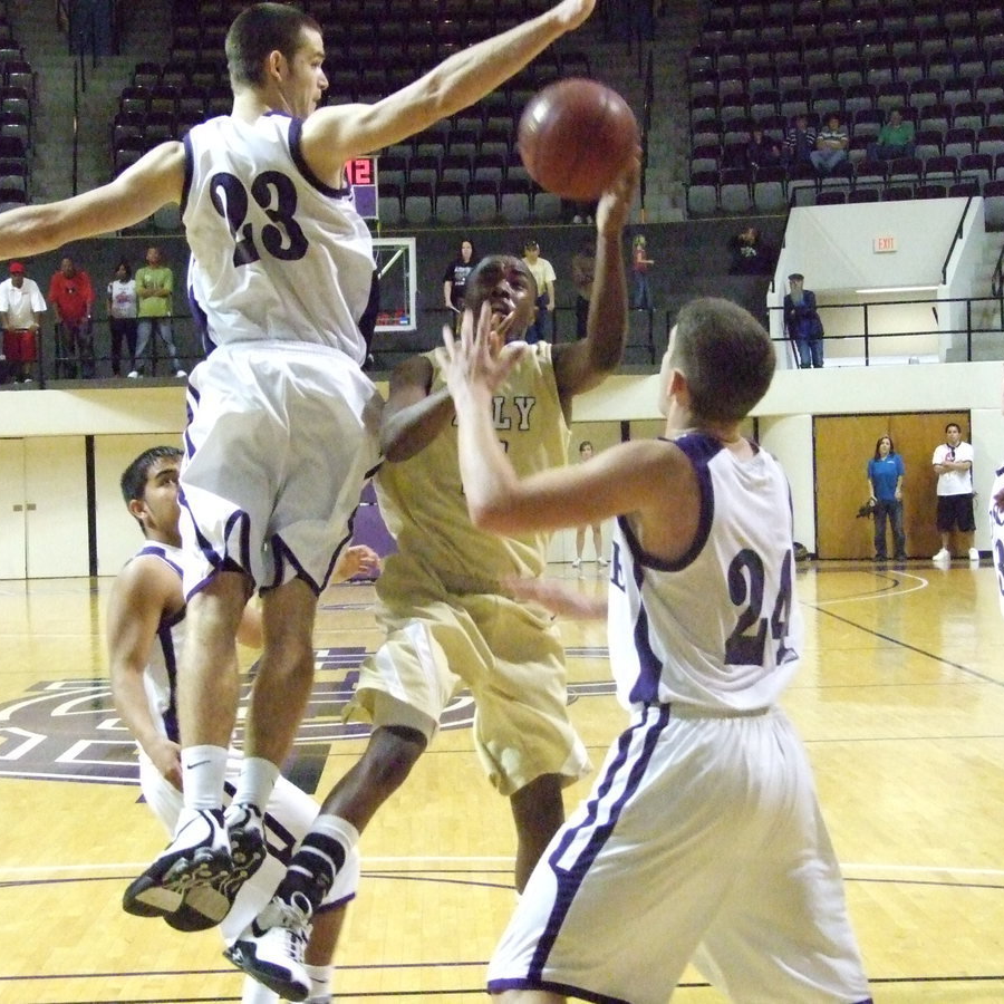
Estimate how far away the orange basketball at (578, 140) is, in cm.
332.2
